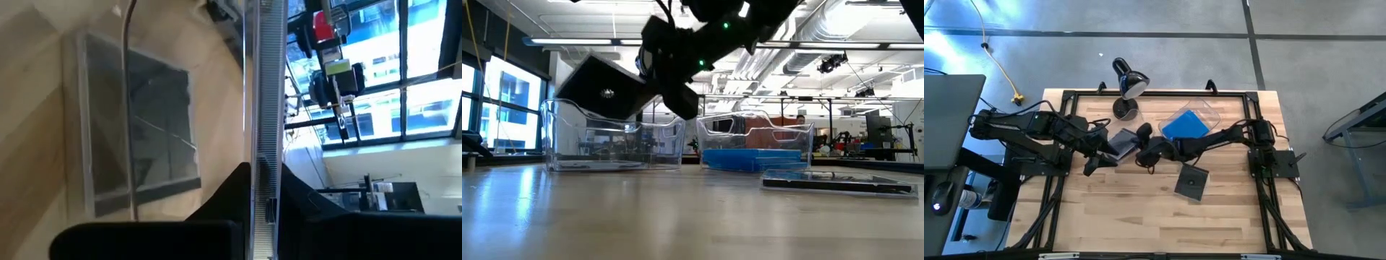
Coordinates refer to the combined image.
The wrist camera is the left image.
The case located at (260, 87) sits 5.1 cm from the gripper's fingertips.
